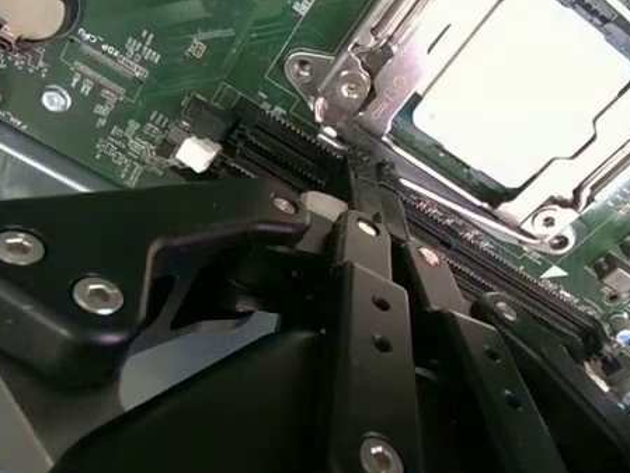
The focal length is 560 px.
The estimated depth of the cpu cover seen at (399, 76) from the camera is 136 millimeters.
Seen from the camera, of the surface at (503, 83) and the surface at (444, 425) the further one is the surface at (503, 83).
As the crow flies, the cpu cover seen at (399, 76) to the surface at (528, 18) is 32 millimeters.
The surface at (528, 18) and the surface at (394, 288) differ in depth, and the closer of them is the surface at (394, 288).
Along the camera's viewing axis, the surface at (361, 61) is 137 millimeters out.
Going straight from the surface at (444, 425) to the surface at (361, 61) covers 90 millimeters.
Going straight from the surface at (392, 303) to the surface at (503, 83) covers 71 millimeters.
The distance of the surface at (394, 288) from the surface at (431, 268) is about 24 millimeters.
